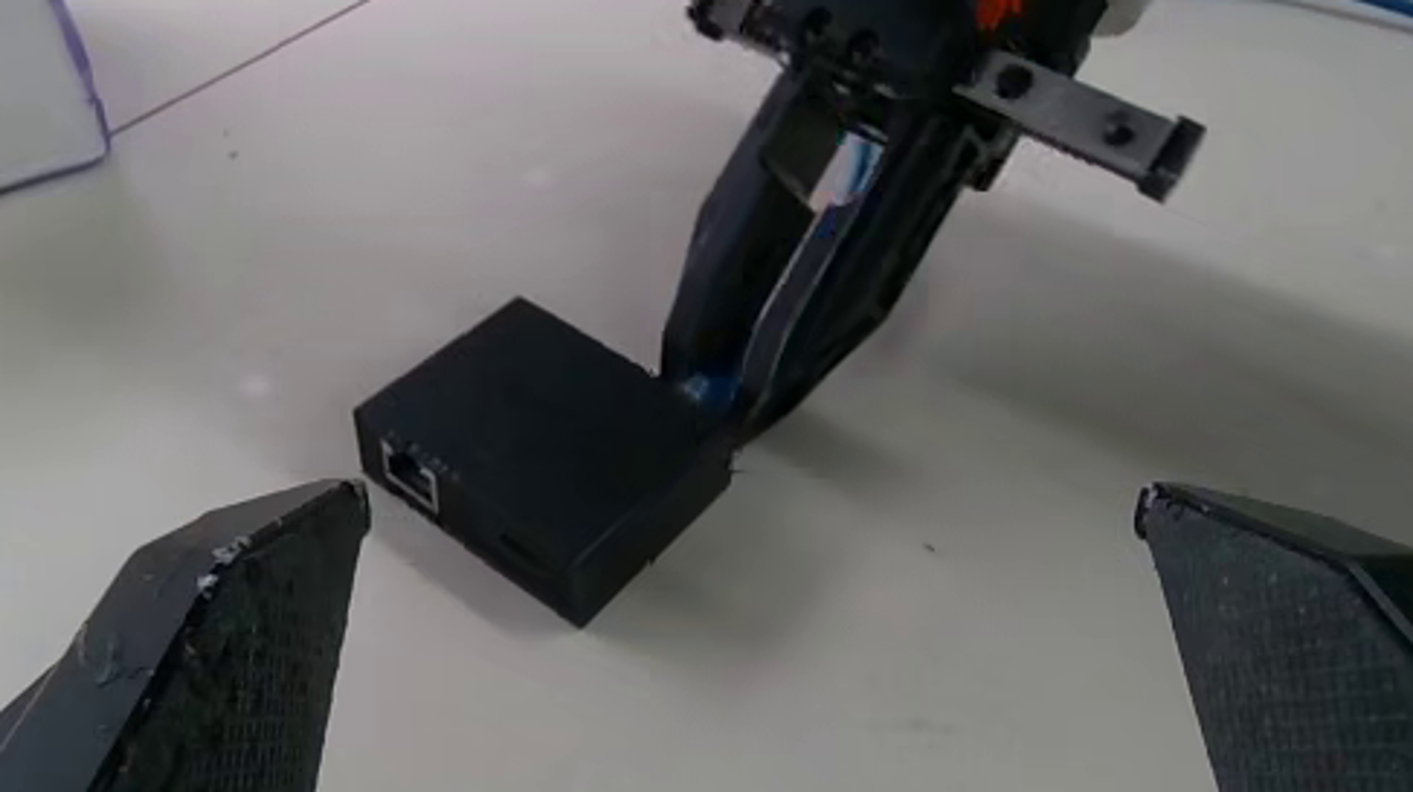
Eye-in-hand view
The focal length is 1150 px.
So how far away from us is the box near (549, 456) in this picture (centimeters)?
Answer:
roughly 20.1 centimeters
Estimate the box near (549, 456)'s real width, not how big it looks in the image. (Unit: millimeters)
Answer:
roughly 57 millimeters
